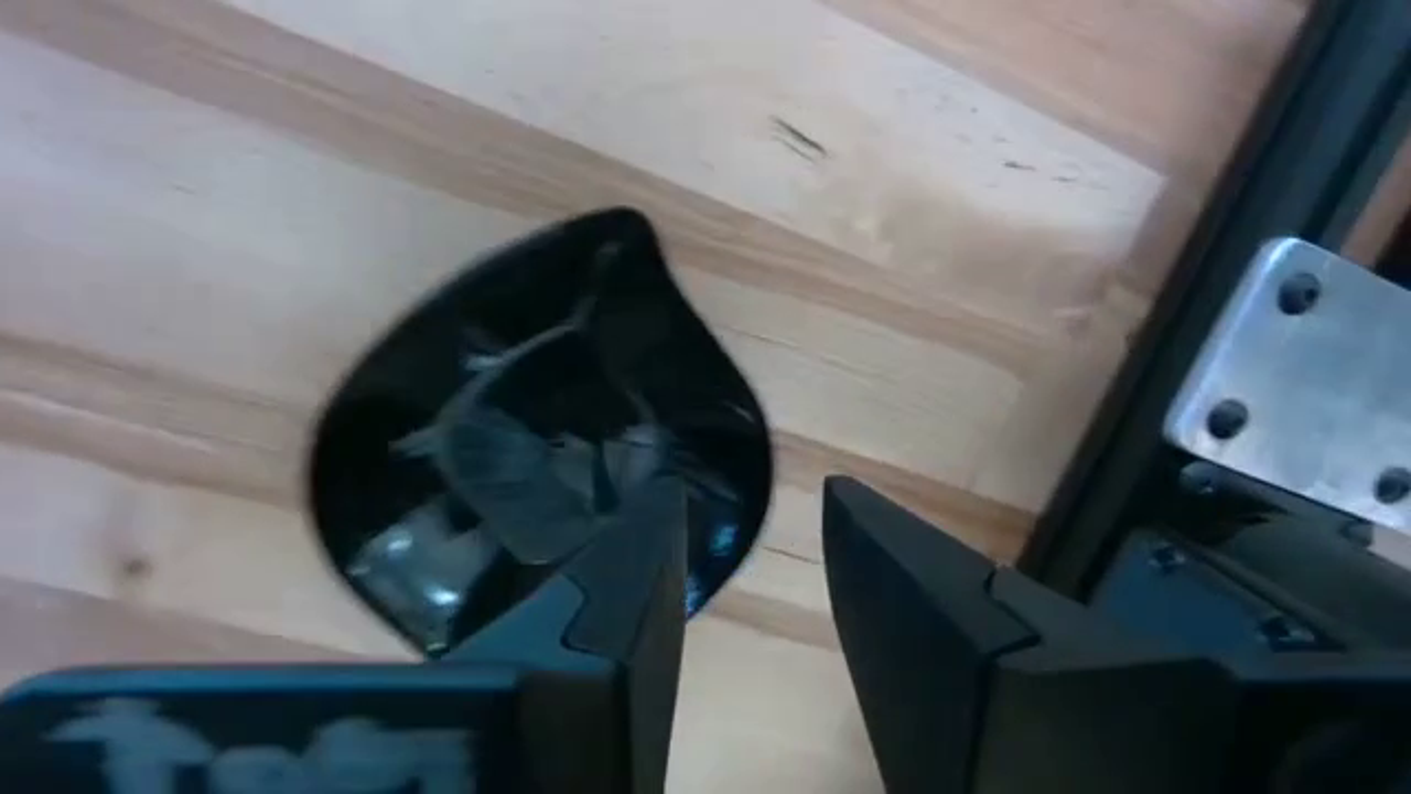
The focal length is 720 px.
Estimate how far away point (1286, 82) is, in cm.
15.9
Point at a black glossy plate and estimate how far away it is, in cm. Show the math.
Pixel: (552, 389)
Edge pixels: (350, 582), (724, 352)
Apparent span = sqrt((724 - 350)^2 + (582 - 352)^2) = 439 px
Real span ≈ 9.6 cm
Depth = focal length * real span / apparent span = 720 * 9.6 / 439 = 15.7 cm
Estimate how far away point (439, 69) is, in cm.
14.1
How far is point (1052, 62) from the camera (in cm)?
15.5
